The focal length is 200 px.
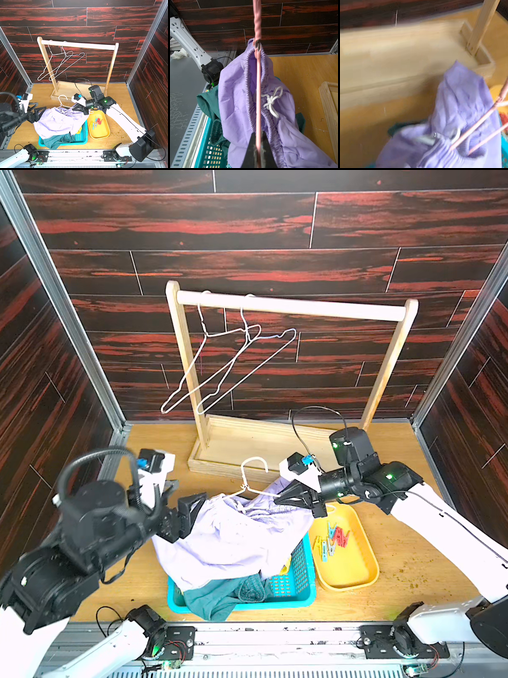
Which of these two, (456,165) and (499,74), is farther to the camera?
(499,74)

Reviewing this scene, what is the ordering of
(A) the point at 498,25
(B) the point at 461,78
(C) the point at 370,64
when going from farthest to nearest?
1. (A) the point at 498,25
2. (C) the point at 370,64
3. (B) the point at 461,78

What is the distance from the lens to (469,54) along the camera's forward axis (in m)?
0.70

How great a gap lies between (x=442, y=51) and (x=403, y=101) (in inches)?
8.96

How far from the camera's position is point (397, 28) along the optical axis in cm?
67.3

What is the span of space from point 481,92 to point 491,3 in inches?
10.57

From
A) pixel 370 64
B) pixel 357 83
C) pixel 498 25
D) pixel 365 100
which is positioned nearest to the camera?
pixel 365 100

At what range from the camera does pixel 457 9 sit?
2.964 feet

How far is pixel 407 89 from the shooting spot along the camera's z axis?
1.830ft

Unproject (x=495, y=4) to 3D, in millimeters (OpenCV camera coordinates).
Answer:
(205, -212, 553)

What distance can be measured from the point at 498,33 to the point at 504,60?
14.5 centimetres

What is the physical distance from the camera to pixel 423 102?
582 millimetres

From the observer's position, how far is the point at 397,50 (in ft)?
2.18

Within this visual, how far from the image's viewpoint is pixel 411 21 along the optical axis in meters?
0.82

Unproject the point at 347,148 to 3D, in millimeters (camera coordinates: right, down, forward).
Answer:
(-178, 138, 481)

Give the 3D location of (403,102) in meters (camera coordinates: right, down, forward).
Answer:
(-0.057, 0.048, 0.570)

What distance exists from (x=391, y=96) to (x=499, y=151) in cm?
29.7

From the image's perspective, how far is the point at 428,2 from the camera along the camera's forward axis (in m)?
0.79

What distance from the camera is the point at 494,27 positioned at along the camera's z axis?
83.4 centimetres

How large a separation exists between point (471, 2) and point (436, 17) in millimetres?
215

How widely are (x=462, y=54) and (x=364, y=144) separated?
417 millimetres

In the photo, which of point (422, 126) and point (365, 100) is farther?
point (365, 100)

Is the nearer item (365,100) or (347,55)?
(365,100)
